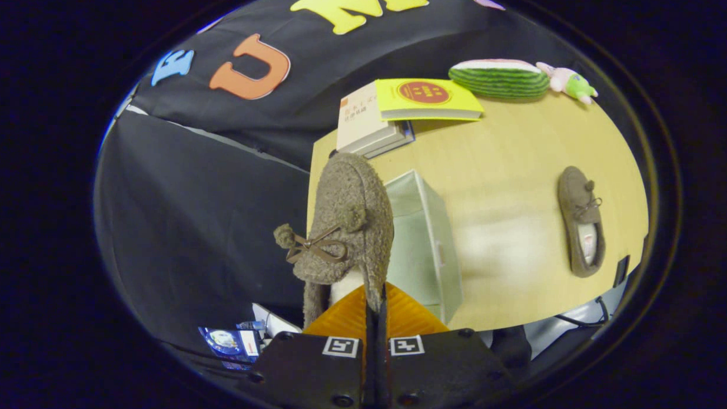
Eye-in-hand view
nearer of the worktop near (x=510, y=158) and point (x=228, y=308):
The worktop near (x=510, y=158).
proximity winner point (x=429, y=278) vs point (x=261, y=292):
Point (x=429, y=278).
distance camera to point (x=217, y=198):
0.81 m.
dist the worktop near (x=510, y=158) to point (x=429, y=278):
0.36 m.
